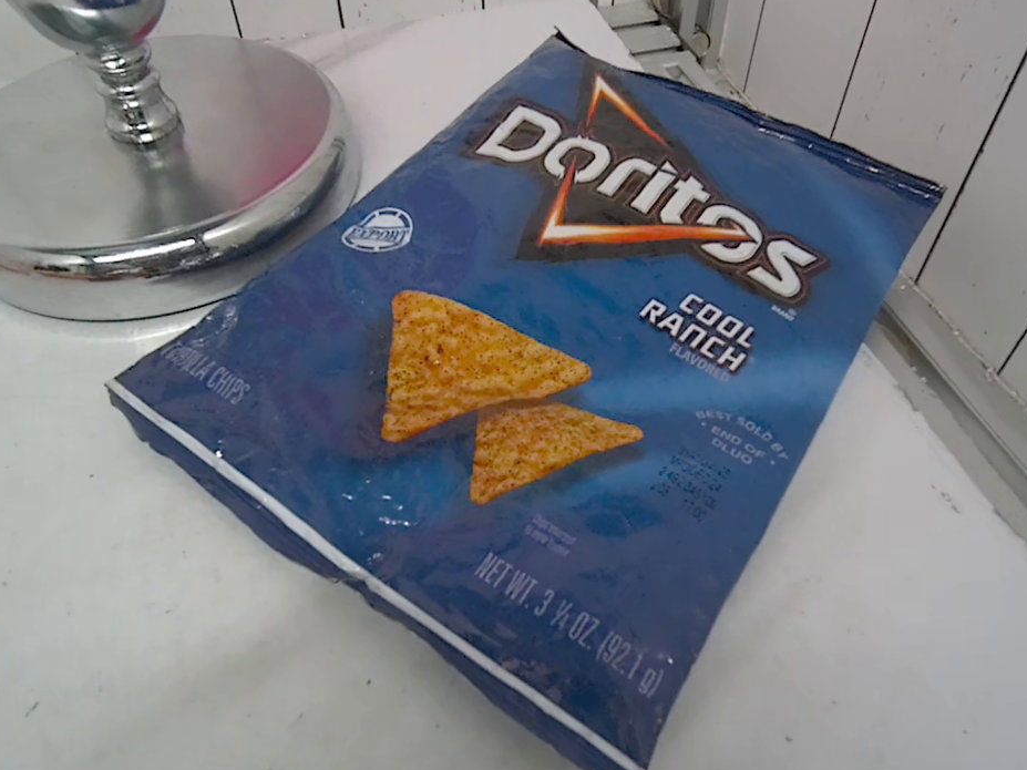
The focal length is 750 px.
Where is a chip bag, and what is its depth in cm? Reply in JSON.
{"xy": [501, 404], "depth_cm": 21.0}
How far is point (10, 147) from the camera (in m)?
0.27
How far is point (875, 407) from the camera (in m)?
0.23
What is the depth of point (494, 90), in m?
0.30
